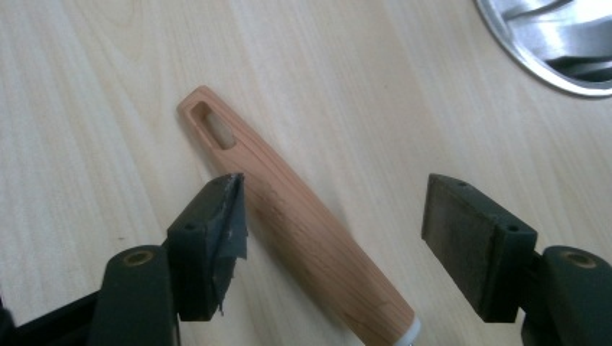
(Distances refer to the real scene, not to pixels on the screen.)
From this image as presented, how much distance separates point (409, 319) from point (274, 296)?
0.05m

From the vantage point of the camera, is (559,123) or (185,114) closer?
(185,114)

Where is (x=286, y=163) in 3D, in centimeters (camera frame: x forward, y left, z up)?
(13.0, 0.8, 0.4)

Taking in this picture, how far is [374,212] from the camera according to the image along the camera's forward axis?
0.14 metres

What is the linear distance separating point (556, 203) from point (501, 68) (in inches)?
3.21

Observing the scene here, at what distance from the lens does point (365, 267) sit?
12.0cm

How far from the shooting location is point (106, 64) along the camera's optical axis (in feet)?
0.42

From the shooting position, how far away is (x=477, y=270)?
2.99 inches

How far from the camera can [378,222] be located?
5.67 inches

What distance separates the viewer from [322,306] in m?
0.13

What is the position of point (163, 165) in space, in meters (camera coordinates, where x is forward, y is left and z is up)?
(0.126, 0.057, 0.003)

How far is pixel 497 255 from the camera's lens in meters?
0.07

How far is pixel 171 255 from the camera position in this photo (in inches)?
2.61

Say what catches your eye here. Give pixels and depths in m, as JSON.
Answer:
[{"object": "wooden handle", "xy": [289, 216], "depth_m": 0.121}]

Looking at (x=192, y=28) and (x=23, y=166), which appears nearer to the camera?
(x=23, y=166)

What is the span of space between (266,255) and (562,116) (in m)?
0.19

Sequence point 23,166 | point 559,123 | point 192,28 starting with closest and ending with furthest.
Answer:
point 23,166 → point 192,28 → point 559,123
